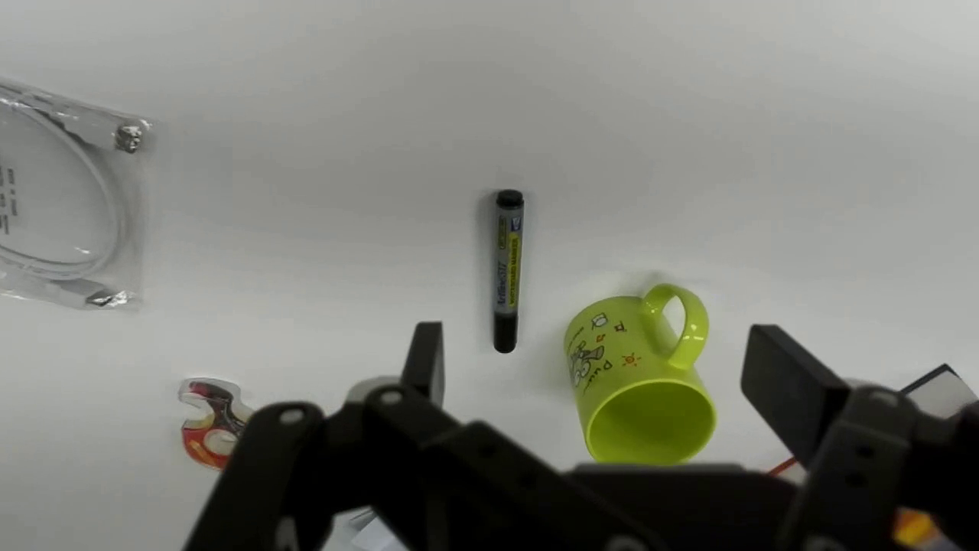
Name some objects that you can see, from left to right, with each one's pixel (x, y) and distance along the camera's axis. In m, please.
white cable in bag: [42, 122], 0.337 m
red tape dispenser: [210, 440], 0.467 m
black marker pen: [509, 203], 0.365 m
green mug: [641, 398], 0.410 m

